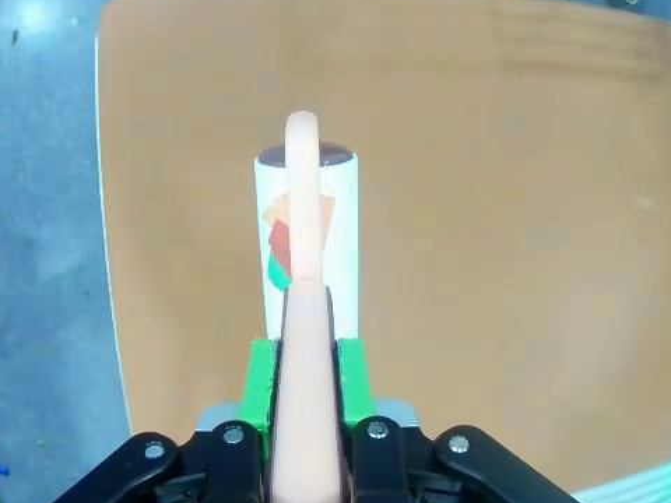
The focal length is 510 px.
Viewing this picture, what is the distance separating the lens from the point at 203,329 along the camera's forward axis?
472mm

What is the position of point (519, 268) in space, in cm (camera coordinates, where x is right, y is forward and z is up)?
(19.0, 50.1, -1.9)

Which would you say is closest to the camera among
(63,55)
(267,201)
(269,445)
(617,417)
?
(269,445)

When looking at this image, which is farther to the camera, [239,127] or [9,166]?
[9,166]

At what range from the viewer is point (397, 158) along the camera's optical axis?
1.532 feet

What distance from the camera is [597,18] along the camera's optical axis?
46.9 centimetres

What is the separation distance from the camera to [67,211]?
4.016ft

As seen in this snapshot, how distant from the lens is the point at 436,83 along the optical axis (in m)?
0.460

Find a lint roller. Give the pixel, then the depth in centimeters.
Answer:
(309, 242), 17.3 centimeters

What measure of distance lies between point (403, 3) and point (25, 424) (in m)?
1.555

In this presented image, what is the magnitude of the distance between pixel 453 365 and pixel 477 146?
224mm

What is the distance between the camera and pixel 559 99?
1.567ft

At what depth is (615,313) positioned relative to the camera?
52.8 centimetres

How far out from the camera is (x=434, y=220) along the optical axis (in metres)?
0.481

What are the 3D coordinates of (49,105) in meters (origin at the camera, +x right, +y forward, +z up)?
(-0.762, 1.168, 0.390)

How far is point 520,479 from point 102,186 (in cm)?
44.2

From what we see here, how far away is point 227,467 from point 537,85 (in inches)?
19.25
